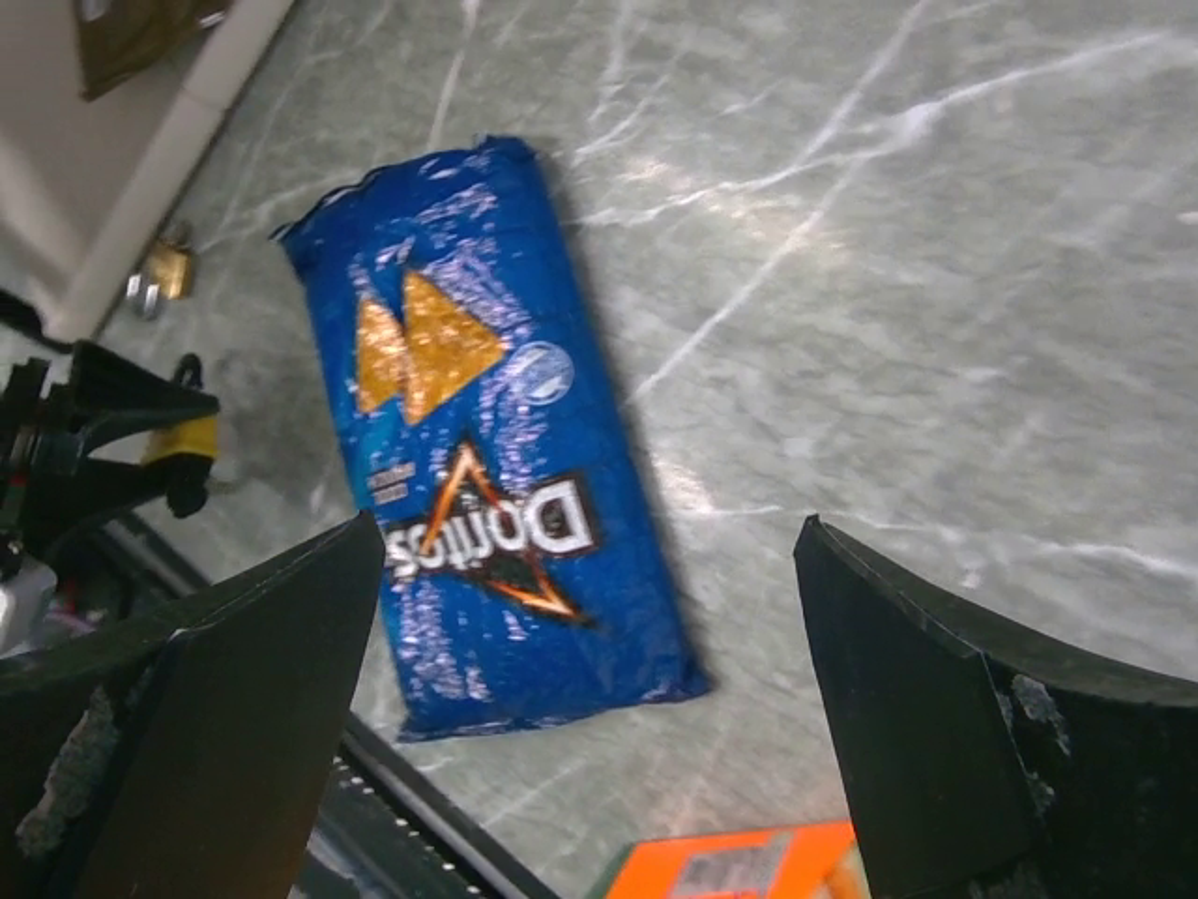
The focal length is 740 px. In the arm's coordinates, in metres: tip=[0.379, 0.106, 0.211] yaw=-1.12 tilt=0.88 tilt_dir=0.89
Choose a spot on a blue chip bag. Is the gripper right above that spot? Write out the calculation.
Blue chip bag: pixel (530, 613)
Where the gripper would land: (810, 447)
Error right in the image: about -0.123 m
Error up in the image: about -0.084 m
Image right, in the arm's axes = (cos(yaw), sin(yaw)) = (cos(-1.12), sin(-1.12)) = (0.436, -0.900)
Image up, in the arm's axes = (-sin(yaw), cos(yaw)) = (0.900, 0.436)
Move = error right * image right + error up * image up = -0.123 * (0.436, -0.900) + (-0.084) * (0.900, 0.436) = (-0.129, 0.074) m
Goal = tip + move = (0.379, 0.106) + (-0.129, 0.074) = (0.250, 0.180) m
Length of the move = sqrt((-0.129)^2 + 0.074^2) = 0.149 m
Lined up (within 0.02 m)? 0.149 >= 0.02, so no
